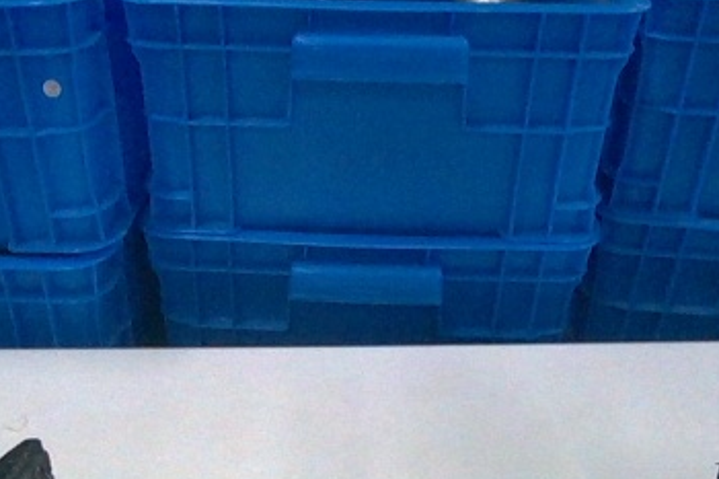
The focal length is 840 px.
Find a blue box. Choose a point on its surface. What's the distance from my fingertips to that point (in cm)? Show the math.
Where the fingertips would meet: pixel (399, 452), depth ~ 10.0 cm
Blue box: pixel (397, 109), depth ~ 51.3 cm
Forward = object depth - fingertip depth = 51.3 - 10.0 = 41.3 cm
Right of the fingertips ~ 3.5 cm
Down from the fingertips ~ -11.7 cm
Distance = sqrt(forward**2 + right**2 + down**2) = sqrt(41.3**2 + 3.5**2 + (-11.7)**2) = 43.1 cm
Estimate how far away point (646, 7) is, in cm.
48.8
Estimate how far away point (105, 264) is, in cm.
54.1
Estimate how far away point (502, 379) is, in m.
0.514
